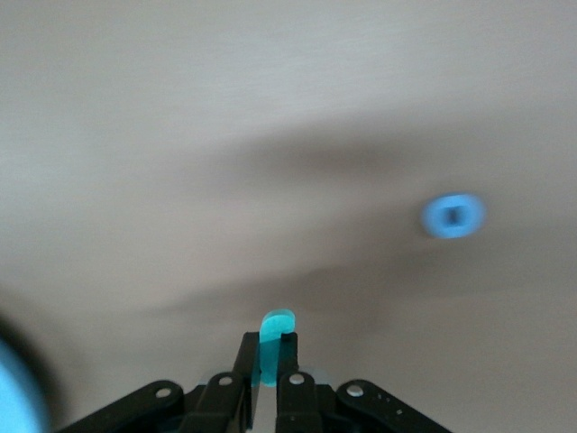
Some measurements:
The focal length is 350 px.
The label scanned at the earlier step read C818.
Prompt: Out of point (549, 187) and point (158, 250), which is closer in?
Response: point (549, 187)

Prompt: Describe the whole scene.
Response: A black gripper at the bottom has a rounded teal piece at its fingertips, in front of a blurry, plain greyish surface with soft shadows. A small blue ring-like piece with a darker centre is on the right, and part of a rounded blue object shows in the lower left corner.

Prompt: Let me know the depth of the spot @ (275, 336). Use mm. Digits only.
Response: 146

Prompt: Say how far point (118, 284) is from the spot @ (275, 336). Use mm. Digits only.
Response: 134

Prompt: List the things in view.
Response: Black gripper, teal piece, blue ring-like piece, rounded blue object, greyish surface

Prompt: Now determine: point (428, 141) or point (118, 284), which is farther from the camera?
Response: point (118, 284)

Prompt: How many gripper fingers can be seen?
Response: Two gripper fingers can be seen.

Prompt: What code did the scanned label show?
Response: The scanned label showed C818.

